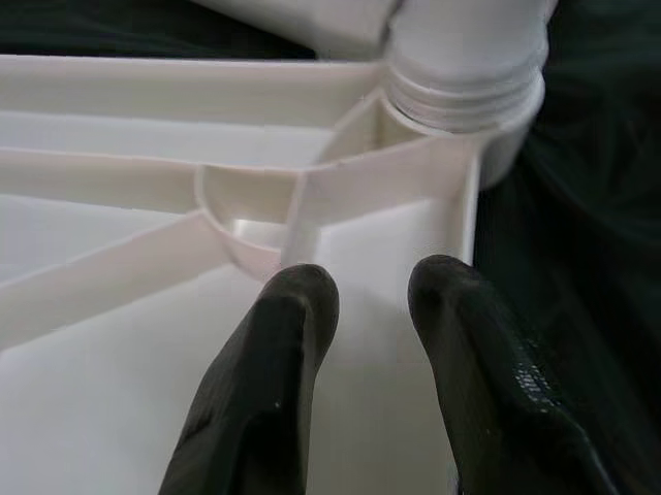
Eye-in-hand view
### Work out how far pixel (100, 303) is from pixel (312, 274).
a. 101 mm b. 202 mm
a

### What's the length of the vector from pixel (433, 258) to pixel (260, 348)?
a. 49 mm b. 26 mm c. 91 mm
a

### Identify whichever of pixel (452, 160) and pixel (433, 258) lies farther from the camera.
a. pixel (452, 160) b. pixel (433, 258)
a

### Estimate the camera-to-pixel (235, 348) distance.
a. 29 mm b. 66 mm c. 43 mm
b

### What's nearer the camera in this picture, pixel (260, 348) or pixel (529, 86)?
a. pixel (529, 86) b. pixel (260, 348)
b

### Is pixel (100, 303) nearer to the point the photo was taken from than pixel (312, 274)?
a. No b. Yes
a

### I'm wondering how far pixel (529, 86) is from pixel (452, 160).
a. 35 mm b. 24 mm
a

